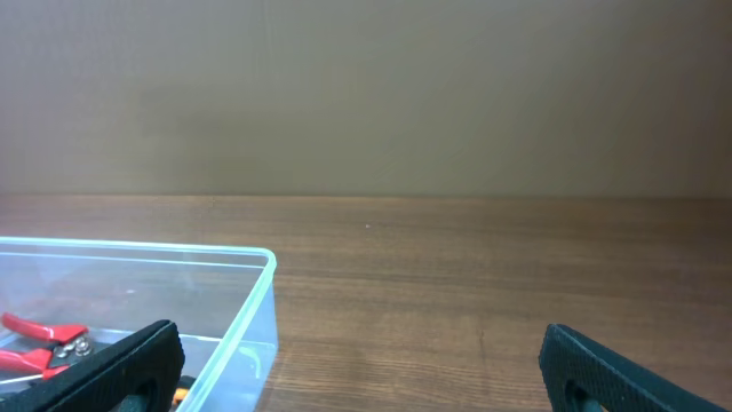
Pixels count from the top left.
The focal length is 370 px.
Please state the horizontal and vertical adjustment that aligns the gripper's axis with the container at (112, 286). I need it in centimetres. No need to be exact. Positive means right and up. [-24, -14]
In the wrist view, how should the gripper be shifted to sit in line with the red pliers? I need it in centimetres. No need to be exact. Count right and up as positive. [-27, -18]
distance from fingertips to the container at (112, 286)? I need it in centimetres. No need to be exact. 35
